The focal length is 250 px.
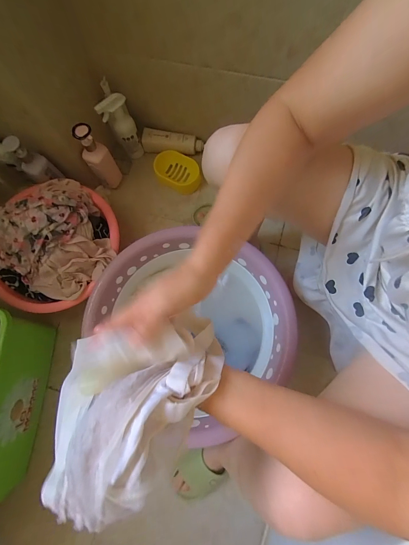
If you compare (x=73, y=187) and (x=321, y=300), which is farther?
(x=73, y=187)

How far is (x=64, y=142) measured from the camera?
2.588 feet

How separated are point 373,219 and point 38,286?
77.6 centimetres

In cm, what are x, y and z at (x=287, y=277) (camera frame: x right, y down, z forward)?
(26.3, 1.6, 80.2)

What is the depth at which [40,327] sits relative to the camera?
2.523 feet

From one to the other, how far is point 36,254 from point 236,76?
0.679m

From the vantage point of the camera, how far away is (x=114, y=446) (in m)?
0.208

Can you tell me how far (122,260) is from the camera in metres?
0.650

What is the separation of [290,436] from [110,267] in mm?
541

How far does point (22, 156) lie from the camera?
0.731 metres

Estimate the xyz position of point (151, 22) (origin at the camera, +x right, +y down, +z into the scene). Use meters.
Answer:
(-0.126, -0.597, 0.603)

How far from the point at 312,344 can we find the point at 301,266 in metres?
0.254

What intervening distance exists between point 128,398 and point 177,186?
0.759 m

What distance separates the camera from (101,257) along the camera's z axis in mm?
683

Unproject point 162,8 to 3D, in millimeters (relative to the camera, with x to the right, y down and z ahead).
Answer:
(-95, -597, 569)

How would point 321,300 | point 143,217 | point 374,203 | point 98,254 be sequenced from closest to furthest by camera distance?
point 374,203 < point 321,300 < point 98,254 < point 143,217

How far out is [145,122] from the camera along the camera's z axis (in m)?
0.872

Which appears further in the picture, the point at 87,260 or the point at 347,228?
the point at 87,260

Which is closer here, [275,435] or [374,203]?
[275,435]

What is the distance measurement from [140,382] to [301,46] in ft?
2.364

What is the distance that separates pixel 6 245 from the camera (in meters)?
0.637

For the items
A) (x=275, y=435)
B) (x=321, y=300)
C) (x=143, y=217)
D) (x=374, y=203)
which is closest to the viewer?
(x=275, y=435)

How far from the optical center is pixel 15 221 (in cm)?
61.4
